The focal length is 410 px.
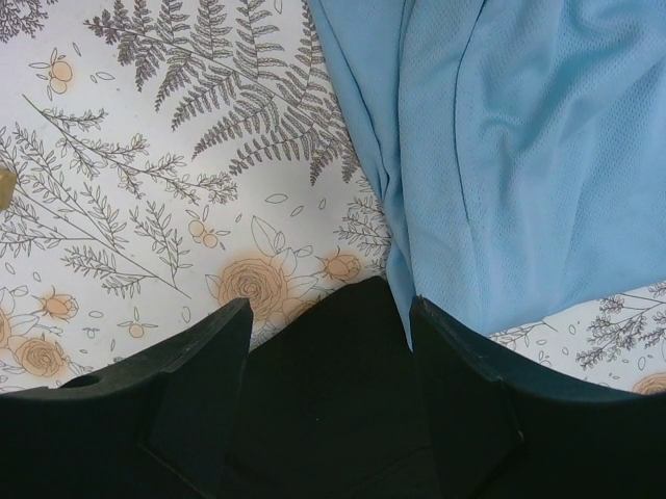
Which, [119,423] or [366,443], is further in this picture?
[366,443]

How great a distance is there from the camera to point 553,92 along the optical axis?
19.0 centimetres

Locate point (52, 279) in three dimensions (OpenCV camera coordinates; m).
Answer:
(-0.167, 0.015, 0.241)

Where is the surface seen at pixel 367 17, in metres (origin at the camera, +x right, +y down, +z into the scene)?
(0.017, -0.115, 0.196)

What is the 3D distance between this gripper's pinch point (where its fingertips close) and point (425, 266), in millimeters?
76

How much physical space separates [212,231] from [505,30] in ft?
0.588

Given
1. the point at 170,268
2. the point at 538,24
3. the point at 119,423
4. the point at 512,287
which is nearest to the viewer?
the point at 119,423

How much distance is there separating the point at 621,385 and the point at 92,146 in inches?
14.14

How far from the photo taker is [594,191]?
8.58 inches

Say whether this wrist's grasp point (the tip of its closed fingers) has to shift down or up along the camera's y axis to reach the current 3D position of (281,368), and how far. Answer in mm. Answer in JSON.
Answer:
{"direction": "down", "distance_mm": 50}

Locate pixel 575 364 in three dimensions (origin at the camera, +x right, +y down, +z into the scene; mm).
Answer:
(158, 72, 265)

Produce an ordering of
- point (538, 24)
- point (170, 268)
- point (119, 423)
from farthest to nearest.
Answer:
point (170, 268), point (538, 24), point (119, 423)

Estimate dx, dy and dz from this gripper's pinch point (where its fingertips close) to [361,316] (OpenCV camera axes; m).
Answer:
(0.018, 0.017, 0.087)

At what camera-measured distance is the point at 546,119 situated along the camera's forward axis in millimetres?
189

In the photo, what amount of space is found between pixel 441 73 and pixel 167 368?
0.177m

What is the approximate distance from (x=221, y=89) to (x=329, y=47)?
2.40 inches

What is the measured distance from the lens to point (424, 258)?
207mm

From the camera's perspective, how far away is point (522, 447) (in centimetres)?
6.1

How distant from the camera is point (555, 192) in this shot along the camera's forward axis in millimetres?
210

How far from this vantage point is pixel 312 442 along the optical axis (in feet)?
0.836

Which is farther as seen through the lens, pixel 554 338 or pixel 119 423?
pixel 554 338

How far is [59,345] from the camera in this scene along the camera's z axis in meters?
0.252

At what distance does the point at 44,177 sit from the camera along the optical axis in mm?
225

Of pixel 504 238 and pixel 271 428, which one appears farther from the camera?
pixel 271 428

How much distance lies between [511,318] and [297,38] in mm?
185

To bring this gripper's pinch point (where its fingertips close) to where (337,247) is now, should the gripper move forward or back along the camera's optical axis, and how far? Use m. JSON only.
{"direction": "forward", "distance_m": 0.091}

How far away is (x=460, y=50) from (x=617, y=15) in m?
0.068
